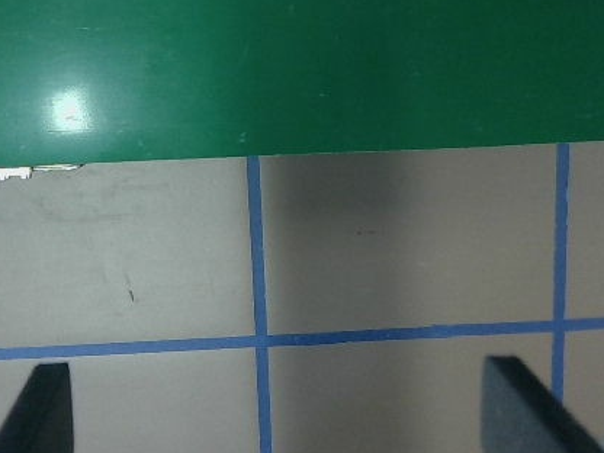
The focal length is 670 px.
Prompt: Say the depth of the bare belt.
a: 17.4 inches
b: 35.4 inches
Response: a

Prompt: lateral offset of the bare belt from the gripper fingers?
a: right: 2.4 inches
b: left: 2.4 inches
Response: a

Prompt: The bare belt: how far above or below the gripper axis, as the wrist camera sees it?
a: up: 3.8 inches
b: down: 3.8 inches
Response: a

